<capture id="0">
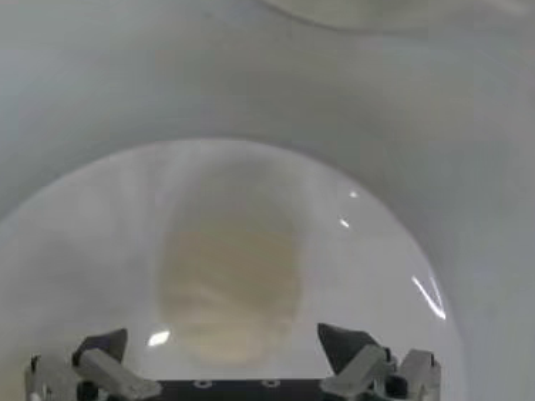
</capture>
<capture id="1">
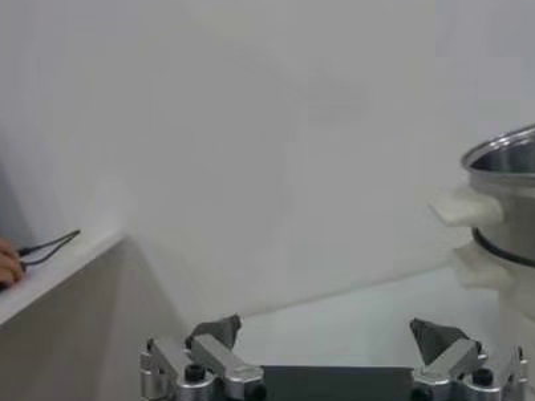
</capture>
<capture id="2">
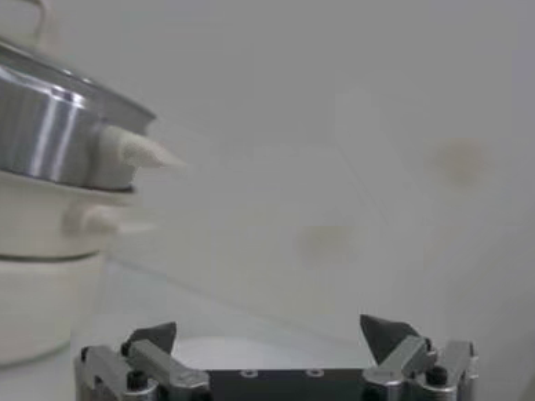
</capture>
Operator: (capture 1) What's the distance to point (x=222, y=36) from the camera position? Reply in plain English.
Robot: Roughly 0.674 metres.
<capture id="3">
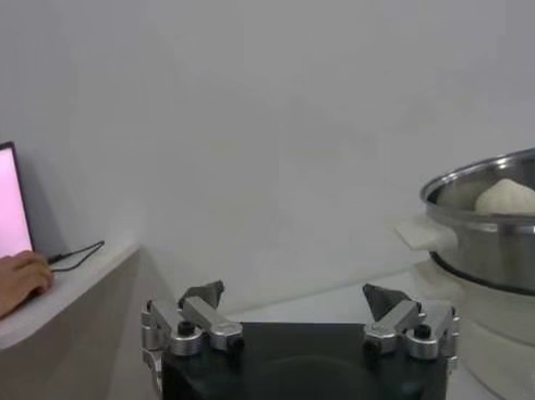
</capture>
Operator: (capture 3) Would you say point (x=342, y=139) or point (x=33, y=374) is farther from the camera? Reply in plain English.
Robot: point (x=33, y=374)
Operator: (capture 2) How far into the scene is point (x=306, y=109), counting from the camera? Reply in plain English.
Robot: The depth is 0.698 metres.
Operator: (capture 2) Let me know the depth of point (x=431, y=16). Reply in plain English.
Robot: Roughly 0.685 metres from the viewpoint.
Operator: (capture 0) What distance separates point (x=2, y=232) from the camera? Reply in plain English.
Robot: About 0.202 metres.
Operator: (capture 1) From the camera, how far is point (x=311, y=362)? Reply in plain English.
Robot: About 0.559 metres from the camera.
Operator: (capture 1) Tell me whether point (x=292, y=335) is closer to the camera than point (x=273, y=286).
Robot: yep
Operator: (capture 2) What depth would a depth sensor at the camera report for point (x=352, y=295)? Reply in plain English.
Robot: 0.697 metres or so.
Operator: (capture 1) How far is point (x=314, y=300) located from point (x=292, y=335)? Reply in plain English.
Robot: That's roughly 0.097 metres.
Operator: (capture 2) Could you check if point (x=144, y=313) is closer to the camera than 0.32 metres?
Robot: nope
